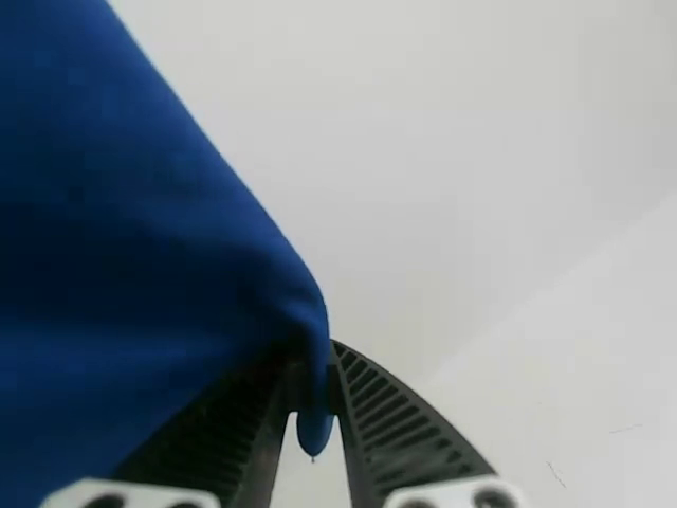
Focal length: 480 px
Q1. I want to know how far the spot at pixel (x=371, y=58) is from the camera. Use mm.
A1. 486 millimeters

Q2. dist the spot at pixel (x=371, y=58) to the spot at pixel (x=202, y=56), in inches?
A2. 6.5 inches

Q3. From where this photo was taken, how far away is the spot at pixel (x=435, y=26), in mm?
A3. 496 millimeters

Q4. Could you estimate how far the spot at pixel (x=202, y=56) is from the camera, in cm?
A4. 44.2 centimeters

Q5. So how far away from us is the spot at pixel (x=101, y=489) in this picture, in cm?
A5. 6.9 centimeters

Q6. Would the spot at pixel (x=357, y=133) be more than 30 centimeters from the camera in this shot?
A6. yes

